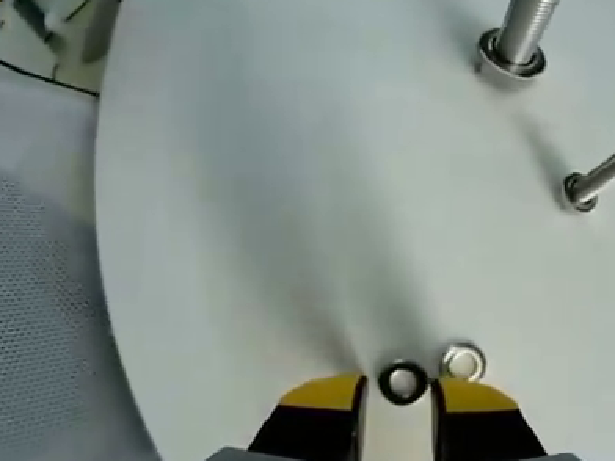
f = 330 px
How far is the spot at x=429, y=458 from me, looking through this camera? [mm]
107 mm
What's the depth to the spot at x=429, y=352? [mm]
119 mm
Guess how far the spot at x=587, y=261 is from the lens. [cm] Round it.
11 cm
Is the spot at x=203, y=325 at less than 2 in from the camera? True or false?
False
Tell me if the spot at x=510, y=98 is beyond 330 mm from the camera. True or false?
False
